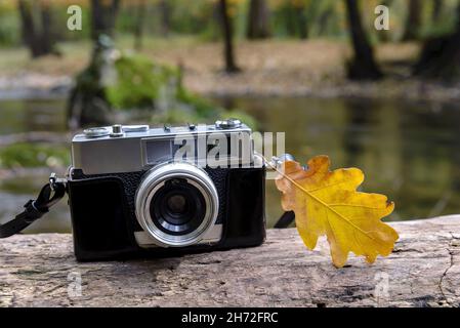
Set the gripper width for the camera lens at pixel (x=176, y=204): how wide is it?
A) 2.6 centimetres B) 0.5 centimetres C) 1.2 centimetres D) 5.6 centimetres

D

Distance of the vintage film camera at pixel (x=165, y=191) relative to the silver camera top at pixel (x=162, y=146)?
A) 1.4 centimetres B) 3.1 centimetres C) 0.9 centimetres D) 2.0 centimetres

B

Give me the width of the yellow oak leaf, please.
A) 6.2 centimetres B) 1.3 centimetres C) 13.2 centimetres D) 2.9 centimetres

A

